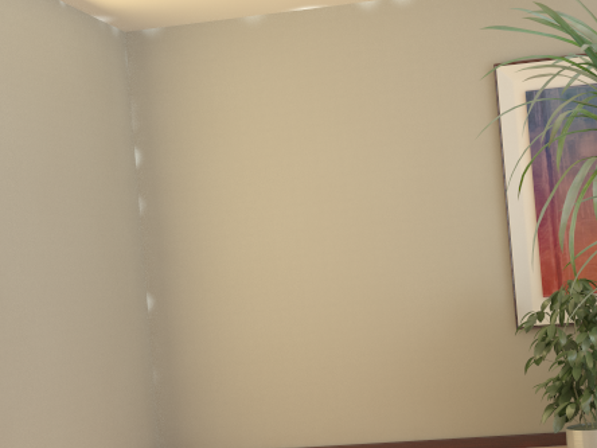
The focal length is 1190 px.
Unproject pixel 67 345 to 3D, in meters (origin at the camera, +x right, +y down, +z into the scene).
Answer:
(-1.34, 0.71, 7.01)

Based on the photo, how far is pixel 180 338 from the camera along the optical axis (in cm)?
823

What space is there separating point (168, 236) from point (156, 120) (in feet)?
2.64

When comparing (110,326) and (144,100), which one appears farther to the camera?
(144,100)

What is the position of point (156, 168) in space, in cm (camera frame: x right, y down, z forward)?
(-98, -38, 831)

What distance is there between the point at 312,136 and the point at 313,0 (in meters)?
0.90

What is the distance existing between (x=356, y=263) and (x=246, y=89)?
1.41 m

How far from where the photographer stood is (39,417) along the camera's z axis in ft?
21.6

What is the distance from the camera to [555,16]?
9.58 ft

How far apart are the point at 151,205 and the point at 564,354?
10.3 ft

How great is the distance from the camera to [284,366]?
8.06 m

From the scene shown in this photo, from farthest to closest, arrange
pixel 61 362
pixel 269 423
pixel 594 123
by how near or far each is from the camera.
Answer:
pixel 269 423, pixel 594 123, pixel 61 362

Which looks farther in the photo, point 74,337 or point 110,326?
point 110,326

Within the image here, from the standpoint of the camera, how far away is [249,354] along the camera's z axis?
8124 millimetres

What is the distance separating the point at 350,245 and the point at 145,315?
4.95 ft

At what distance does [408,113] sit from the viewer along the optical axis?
7901 mm

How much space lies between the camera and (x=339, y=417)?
313 inches

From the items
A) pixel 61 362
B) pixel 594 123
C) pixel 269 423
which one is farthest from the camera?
pixel 269 423

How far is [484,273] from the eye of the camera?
7.76 m

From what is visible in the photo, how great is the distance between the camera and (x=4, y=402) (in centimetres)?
621

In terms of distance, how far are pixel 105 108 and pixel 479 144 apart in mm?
2470

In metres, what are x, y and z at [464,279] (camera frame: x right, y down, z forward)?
(1.10, 0.37, 7.79)

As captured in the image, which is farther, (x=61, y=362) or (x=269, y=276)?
(x=269, y=276)
